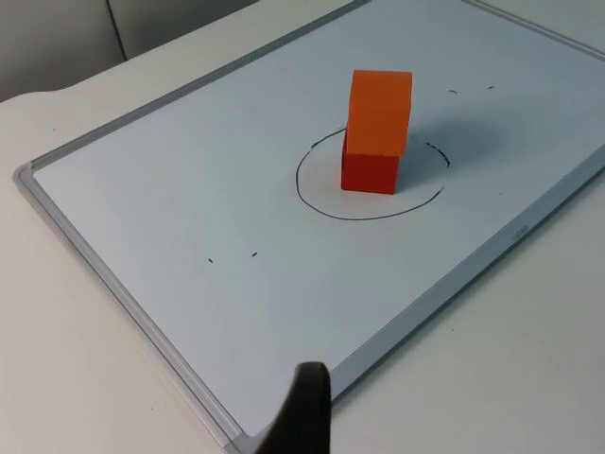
> Say whether the orange cube @ column 380, row 113 is located less than 110cm from the camera that shot this. (Y/N)
Y
> In this picture, how far from the camera is the red cube @ column 368, row 172 (centimetres)? Leave out the unit.
51.8
> quick q: the surface at column 64, row 86 farther from cam than the surface at column 38, row 149? (Y/N)
Y
> What's the depth to the surface at column 468, row 308 (centimetres)? Leave out the unit.
46.1
> Please report the distance between the lens and the surface at column 360, row 227. [centimetres] Leave out the unit.
51.2
> How far apart, point to point, are the red cube @ column 368, row 172 and the orange cube @ column 380, row 113 (centimetres)? Leave out the unit.
6.0
